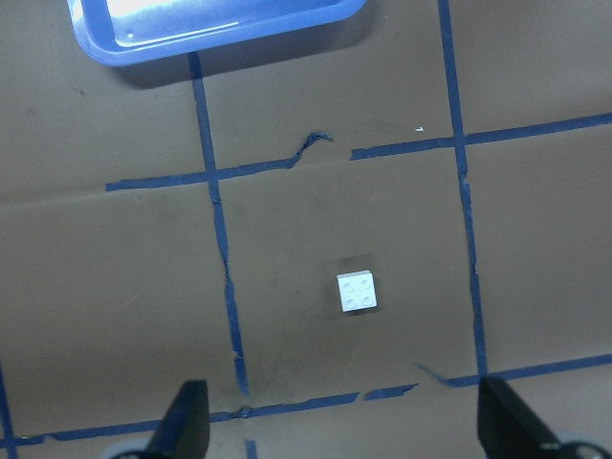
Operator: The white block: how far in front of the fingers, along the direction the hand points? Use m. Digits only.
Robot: 0.250
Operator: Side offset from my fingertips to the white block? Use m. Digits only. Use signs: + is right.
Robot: 0.033
